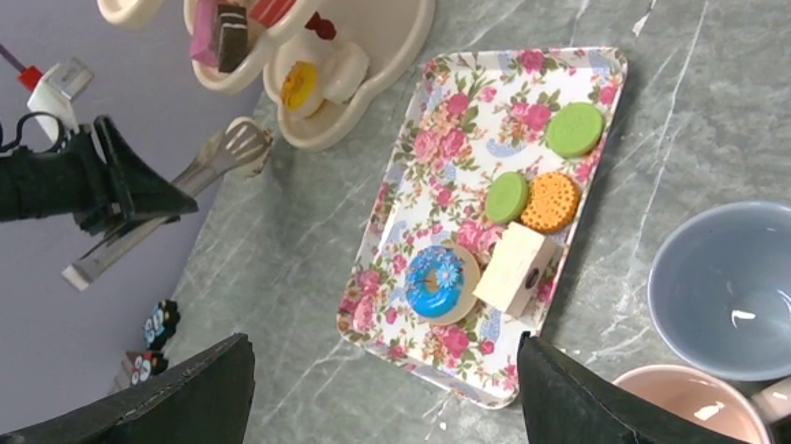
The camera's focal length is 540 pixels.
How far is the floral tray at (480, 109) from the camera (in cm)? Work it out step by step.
True size ≈ 29.9 cm
Edge pixels: (420, 376), (533, 49)
Apparent size = √((533 − 420)² + (376 − 49)²) = 346 px
Depth = focal length × true size / apparent size = 540 × 29.9 / 346 = 46.7 cm
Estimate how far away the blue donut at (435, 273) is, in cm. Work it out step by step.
True size ≈ 6.1 cm
Edge pixels: (435, 245), (435, 318)
Apparent size = 318 − 245 = 73 px
Depth = focal length × true size / apparent size = 540 × 6.1 / 73 = 45.1 cm
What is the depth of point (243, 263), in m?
0.697
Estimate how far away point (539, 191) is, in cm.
42.4
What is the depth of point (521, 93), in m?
0.471
